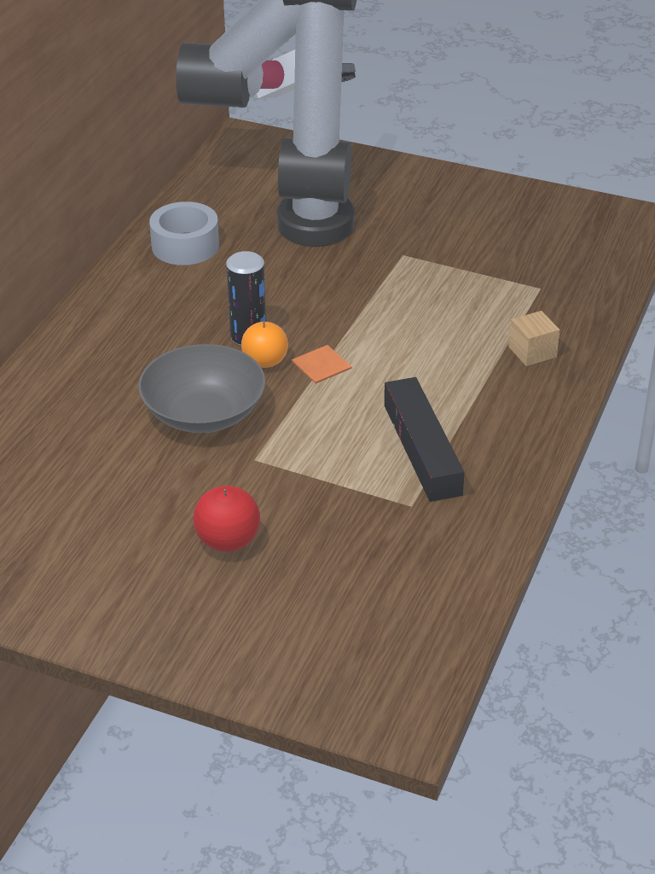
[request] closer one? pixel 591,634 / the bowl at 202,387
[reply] the bowl at 202,387
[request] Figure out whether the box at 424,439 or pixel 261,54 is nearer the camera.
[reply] the box at 424,439
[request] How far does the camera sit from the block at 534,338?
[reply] 2.25 m
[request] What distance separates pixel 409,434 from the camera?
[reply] 2.10 m
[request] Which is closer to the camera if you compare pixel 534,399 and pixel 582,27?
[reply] pixel 534,399
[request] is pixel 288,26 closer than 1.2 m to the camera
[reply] no
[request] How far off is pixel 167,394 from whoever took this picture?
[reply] 2.21 m
